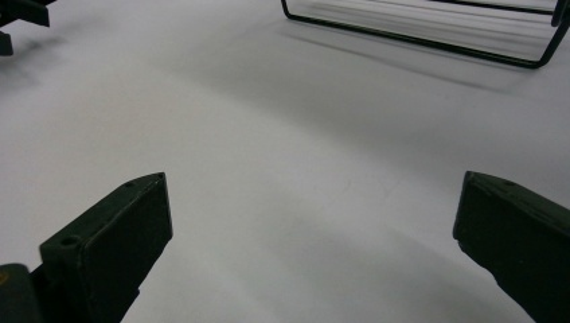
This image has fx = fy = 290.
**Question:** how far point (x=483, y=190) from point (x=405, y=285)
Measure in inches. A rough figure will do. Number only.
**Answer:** 2

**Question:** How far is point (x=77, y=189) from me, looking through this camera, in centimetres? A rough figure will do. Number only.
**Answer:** 19

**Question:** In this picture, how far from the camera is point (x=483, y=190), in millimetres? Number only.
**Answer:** 76

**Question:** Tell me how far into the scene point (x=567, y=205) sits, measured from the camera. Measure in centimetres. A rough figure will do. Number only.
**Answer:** 12

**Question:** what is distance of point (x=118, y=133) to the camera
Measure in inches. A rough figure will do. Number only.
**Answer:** 9

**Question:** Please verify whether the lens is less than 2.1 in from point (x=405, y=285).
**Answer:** no

